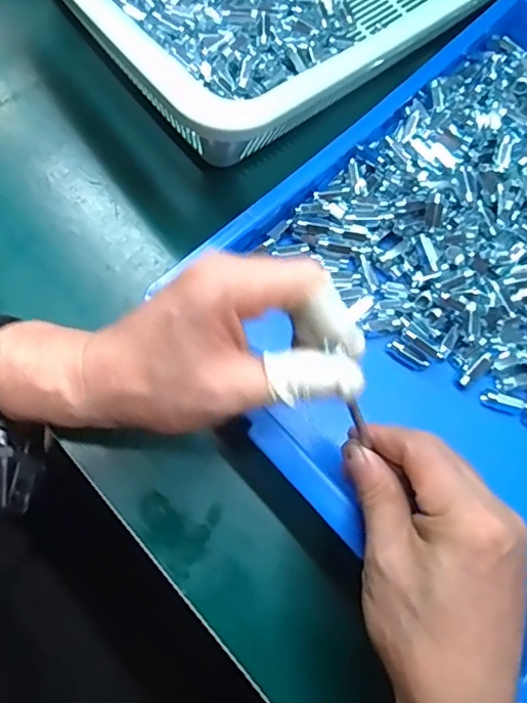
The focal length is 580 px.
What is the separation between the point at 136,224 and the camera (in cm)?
40.4

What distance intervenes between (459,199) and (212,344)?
24.4 cm

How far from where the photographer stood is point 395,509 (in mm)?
312

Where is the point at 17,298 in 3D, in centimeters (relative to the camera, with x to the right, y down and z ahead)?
(-16.4, -3.6, 37.5)

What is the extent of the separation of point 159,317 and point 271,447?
11.7 cm

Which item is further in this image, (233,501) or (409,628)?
(233,501)

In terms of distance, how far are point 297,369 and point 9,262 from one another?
22.8 centimetres

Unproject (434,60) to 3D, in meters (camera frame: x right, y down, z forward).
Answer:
(0.134, -0.226, 0.427)

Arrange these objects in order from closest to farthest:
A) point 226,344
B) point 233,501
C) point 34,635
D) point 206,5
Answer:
point 226,344 → point 233,501 → point 206,5 → point 34,635

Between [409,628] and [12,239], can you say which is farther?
[12,239]

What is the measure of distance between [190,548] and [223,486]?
0.039m

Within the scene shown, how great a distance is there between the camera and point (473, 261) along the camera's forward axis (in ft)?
1.334

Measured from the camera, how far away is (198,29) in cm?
40.6

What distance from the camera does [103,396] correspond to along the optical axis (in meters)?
0.271

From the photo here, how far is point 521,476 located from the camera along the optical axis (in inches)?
16.17

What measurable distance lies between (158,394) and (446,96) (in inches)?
12.81

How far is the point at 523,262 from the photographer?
0.416 metres

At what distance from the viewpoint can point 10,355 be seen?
27.9 cm

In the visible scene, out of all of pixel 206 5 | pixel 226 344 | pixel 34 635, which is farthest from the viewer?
pixel 34 635

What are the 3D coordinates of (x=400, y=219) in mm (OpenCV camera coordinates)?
(98, -96, 410)

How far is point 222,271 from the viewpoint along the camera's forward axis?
0.256 m

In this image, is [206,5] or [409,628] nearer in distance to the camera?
[409,628]

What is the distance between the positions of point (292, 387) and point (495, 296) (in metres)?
0.212
